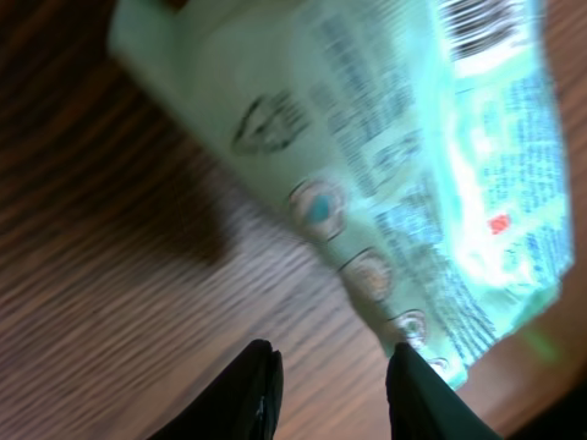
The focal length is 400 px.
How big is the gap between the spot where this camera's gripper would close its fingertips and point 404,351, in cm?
2.1

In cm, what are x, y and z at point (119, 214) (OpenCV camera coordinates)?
(-4.0, -0.1, 9.5)

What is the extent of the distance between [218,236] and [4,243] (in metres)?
0.04

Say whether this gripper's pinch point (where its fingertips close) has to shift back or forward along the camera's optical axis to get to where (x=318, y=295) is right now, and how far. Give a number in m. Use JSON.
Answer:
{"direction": "forward", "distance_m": 0.031}

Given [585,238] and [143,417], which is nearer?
[143,417]

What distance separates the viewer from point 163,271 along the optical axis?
0.11 m

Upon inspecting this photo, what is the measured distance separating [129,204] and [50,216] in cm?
1.6

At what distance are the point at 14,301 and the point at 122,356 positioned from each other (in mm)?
31

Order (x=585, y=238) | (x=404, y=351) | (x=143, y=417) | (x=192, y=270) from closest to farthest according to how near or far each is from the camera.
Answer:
(x=404, y=351), (x=192, y=270), (x=143, y=417), (x=585, y=238)

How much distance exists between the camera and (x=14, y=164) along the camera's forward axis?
8.4cm

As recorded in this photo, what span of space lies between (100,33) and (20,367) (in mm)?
86

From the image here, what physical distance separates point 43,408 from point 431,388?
0.11 meters

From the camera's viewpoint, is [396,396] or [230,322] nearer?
[396,396]

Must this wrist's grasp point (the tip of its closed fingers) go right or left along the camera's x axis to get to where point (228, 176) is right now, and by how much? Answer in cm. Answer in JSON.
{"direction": "left", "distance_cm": 2.3}

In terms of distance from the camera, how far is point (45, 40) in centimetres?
7.5

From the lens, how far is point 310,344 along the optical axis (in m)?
0.14

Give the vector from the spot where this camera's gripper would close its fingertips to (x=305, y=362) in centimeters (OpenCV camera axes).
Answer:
(-0.3, 1.6, 4.5)

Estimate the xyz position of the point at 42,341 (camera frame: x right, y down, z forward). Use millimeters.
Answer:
(-63, 31, 106)

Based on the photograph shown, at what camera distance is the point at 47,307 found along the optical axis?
102 millimetres

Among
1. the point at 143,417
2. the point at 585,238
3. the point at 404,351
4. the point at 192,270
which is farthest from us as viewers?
the point at 585,238

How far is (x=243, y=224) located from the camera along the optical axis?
4.15 inches

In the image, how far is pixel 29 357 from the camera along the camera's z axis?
107 millimetres

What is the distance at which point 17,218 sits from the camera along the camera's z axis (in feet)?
0.29

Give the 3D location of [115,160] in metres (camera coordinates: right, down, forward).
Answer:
(-0.038, -0.013, 0.089)

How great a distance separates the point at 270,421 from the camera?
0.09m

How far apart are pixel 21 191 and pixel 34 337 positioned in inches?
1.60
